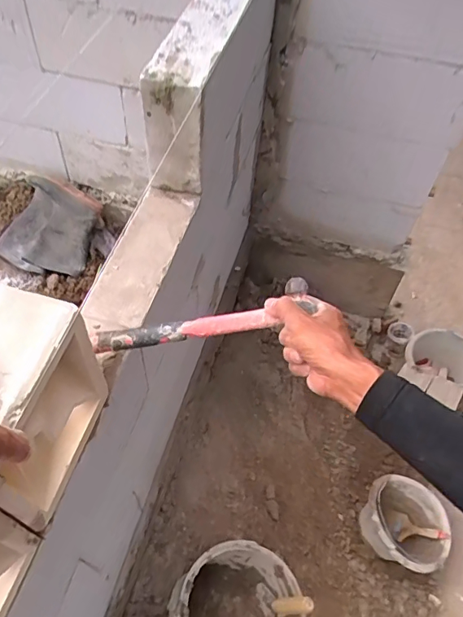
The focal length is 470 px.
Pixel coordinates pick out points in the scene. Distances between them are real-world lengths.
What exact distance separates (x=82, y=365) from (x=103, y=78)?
0.971 m

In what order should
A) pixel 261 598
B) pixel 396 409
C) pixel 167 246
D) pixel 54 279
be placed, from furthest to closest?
pixel 54 279, pixel 261 598, pixel 167 246, pixel 396 409

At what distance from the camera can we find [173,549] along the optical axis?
1144 millimetres

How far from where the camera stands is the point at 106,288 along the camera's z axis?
2.374 feet

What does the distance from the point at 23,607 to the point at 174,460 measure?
0.474m

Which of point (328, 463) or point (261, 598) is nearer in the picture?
point (261, 598)

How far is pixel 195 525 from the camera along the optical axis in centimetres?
119.5

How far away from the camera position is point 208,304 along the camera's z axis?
4.299ft

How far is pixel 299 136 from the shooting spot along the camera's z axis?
1.250 m

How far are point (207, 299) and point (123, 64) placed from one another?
24.10 inches

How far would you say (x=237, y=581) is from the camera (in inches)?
43.29

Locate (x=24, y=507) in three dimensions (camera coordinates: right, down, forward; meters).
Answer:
(-0.215, 0.206, 0.460)

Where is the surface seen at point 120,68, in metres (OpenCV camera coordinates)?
(-0.276, -0.588, 1.214)

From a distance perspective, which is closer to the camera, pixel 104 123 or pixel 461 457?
pixel 461 457

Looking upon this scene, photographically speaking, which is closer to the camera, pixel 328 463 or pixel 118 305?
pixel 118 305

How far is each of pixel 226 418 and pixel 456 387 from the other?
2.475 ft

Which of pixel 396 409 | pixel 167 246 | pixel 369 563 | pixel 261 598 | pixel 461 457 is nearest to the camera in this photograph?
pixel 461 457

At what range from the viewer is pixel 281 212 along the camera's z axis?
1489 mm

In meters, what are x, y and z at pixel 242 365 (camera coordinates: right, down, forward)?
(0.035, 0.182, 1.491)

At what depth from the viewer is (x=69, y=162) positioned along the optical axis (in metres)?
1.484

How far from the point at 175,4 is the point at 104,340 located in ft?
2.845

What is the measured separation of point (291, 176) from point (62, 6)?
2.252 ft

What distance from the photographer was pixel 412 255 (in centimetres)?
208.2
